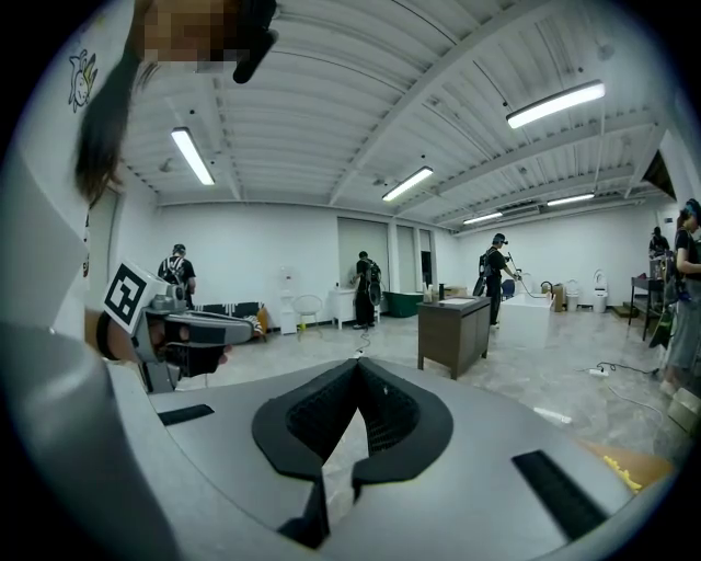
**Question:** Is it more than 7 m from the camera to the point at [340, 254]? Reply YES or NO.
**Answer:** NO.

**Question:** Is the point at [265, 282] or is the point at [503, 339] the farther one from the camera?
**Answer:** The point at [265, 282].

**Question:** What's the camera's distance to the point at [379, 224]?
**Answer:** Around 4.59 m.

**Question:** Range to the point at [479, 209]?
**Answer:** Around 3.74 m.

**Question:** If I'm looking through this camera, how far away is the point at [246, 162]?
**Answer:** Around 2.05 m.

